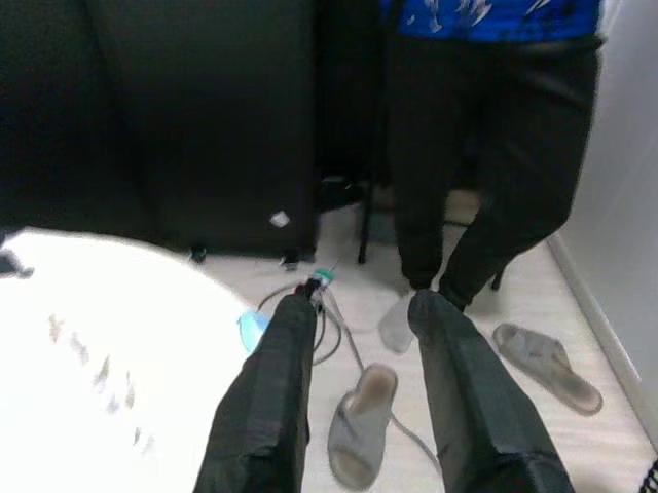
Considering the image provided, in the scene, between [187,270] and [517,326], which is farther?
[517,326]

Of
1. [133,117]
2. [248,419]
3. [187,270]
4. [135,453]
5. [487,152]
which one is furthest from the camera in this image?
[133,117]

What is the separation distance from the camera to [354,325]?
1.14 meters

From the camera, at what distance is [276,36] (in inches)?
33.96

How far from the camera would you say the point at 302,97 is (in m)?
0.94

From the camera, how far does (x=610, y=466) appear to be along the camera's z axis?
0.89m

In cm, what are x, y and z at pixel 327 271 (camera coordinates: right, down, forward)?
(-1.1, 7.7, 126.8)

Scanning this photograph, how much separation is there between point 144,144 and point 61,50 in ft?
0.81

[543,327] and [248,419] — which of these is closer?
[248,419]

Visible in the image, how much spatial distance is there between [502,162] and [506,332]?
0.52 metres

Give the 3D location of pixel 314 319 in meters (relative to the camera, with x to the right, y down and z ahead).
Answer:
(-0.004, 0.018, 0.103)

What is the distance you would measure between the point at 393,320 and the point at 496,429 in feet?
3.57

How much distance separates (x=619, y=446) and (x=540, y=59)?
33.12 inches

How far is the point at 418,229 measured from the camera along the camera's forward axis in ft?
3.18

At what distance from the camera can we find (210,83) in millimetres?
924

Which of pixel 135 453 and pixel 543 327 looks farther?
pixel 543 327

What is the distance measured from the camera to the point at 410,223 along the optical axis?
37.58 inches

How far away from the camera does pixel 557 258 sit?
4.423ft

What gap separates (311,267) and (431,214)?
485 millimetres

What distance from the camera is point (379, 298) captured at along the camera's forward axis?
3.988 feet

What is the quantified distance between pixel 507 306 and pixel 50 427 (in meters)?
1.15

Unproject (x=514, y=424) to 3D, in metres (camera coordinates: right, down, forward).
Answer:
(0.028, 0.027, 0.064)

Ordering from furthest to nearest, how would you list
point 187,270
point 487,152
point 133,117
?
point 133,117, point 487,152, point 187,270
